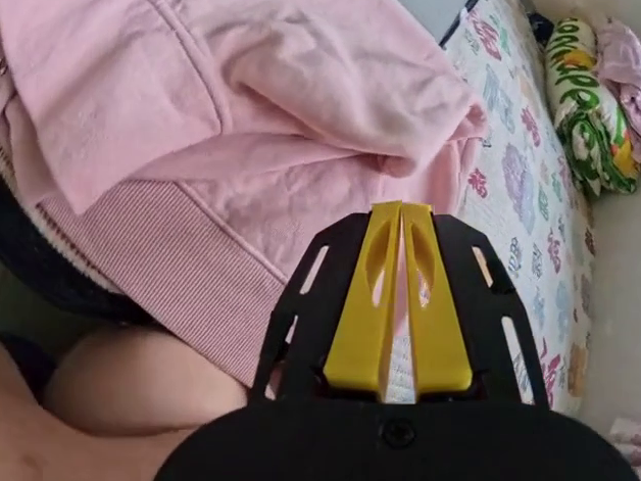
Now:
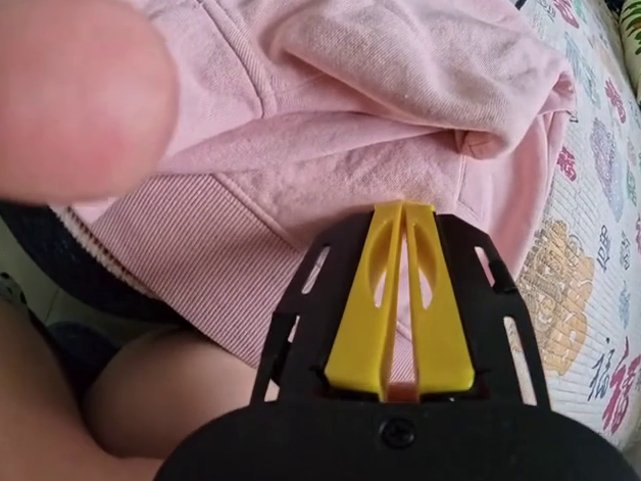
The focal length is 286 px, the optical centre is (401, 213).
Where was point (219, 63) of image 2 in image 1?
[188, 87]
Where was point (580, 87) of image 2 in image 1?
[495, 115]
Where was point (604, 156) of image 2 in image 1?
[516, 176]
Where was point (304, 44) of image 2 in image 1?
[260, 79]
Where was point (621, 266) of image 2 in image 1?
[533, 273]
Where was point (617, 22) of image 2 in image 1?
[541, 54]
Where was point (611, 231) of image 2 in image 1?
[522, 243]
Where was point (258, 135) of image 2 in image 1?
[216, 150]
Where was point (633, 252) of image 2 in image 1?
[545, 262]
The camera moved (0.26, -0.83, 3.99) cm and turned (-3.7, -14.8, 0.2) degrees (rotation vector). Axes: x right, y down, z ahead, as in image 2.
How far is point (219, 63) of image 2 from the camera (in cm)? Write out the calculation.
Same point in image 1: (188, 87)
Lens distortion: too large to triangulate
Estimated depth ~ 11.6 cm
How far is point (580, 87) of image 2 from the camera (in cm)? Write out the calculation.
Same point in image 1: (495, 115)
Lens distortion: too large to triangulate
Estimated depth ~ 46.0 cm
